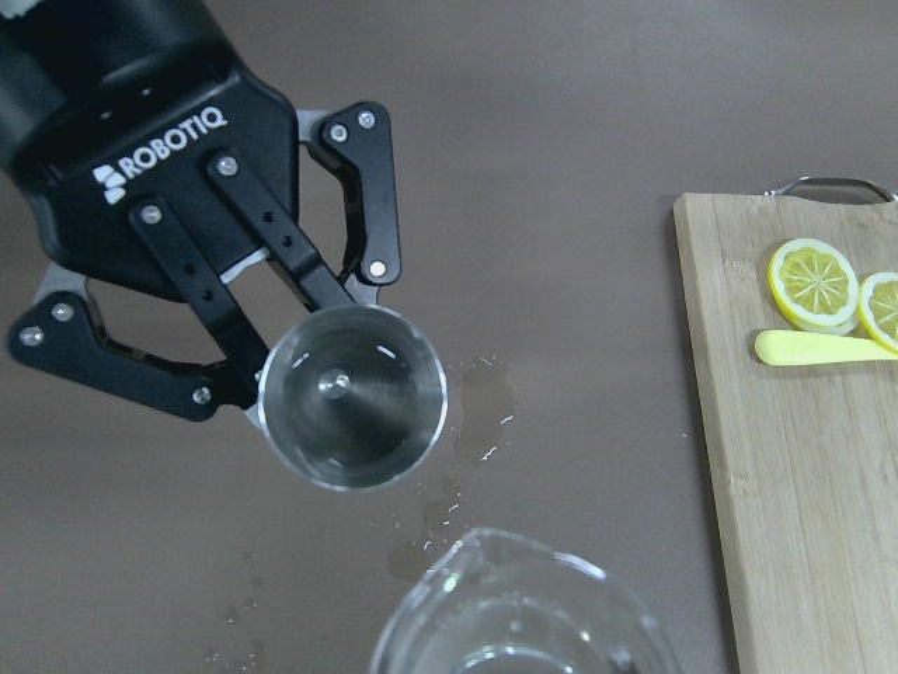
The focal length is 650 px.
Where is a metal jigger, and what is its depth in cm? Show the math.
Position in the image: (354, 379)
Opposite edges: (260, 397), (446, 397)
Apparent size = 446 - 260 = 186 px
Physical size ~ 4.8 cm
Distance from the camera = focal length * physical size / apparent size = 650 * 4.8 / 186 = 16.8 cm
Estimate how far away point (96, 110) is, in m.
0.169
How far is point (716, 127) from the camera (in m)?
0.453
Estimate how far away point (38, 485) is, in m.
0.334
